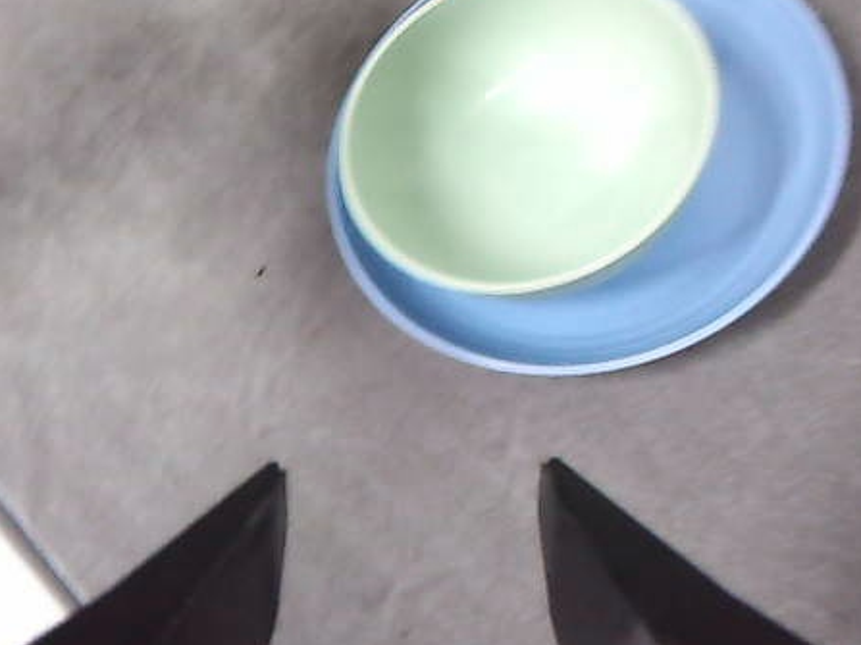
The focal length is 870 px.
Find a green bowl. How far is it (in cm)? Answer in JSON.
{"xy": [528, 122], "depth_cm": 36.9}
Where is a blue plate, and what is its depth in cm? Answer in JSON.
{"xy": [759, 206], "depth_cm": 32.2}
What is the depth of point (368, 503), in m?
0.335
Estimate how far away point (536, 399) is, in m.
0.329
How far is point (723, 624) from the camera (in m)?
0.079
